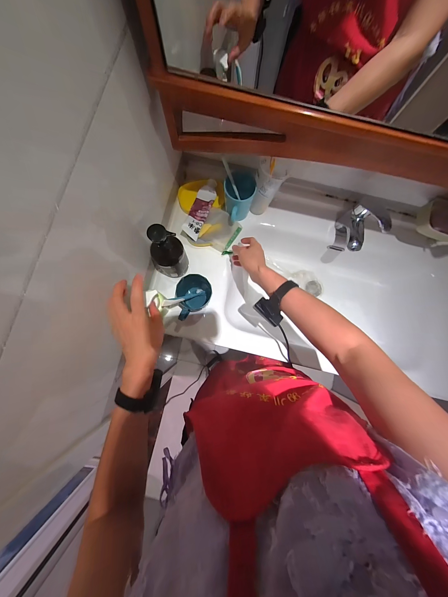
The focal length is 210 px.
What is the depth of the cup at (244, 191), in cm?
57.4
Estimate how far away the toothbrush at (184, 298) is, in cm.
51.7
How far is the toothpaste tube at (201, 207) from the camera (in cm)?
60.3
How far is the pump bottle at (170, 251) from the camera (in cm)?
52.9
